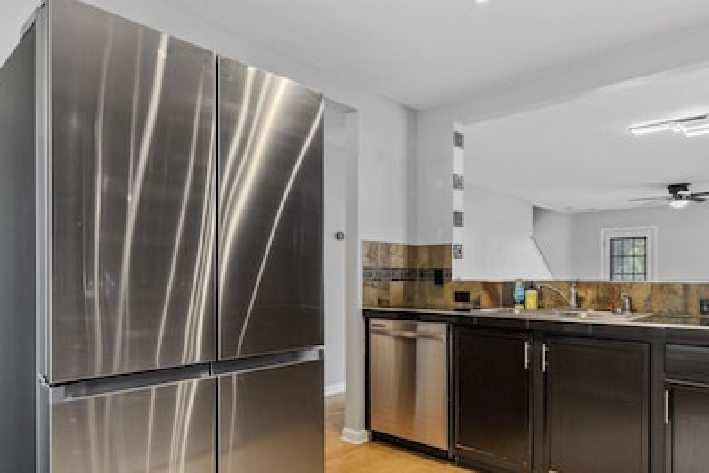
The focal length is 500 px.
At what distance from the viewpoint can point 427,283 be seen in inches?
152

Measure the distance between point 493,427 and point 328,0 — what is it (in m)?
2.44

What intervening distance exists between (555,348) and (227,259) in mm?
1836

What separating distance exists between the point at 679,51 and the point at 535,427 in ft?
7.10

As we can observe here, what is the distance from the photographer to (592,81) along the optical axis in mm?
3084

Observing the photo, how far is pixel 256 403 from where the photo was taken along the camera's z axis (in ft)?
5.36

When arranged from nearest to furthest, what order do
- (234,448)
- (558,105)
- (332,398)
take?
1. (234,448)
2. (558,105)
3. (332,398)

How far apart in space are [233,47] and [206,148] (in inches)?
61.0

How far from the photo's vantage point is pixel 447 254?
12.2 ft

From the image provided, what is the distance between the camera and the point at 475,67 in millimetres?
3282

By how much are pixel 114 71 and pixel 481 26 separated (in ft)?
6.60

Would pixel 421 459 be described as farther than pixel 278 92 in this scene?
Yes

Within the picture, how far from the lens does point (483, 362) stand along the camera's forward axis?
2894 mm

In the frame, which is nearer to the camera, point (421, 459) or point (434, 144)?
point (421, 459)

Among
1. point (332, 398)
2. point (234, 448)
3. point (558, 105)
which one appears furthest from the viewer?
point (332, 398)

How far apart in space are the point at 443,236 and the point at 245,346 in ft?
7.90

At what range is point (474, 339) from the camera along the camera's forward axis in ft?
9.68

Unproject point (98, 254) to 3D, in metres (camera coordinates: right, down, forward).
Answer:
(-0.67, 0.05, 1.32)

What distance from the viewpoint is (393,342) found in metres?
3.33

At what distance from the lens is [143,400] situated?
4.49 ft

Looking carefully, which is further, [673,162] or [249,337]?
[673,162]

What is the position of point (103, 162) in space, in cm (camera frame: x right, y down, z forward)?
(-66, -19, 136)

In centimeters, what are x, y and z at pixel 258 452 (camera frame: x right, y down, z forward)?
(-32, 72, 163)
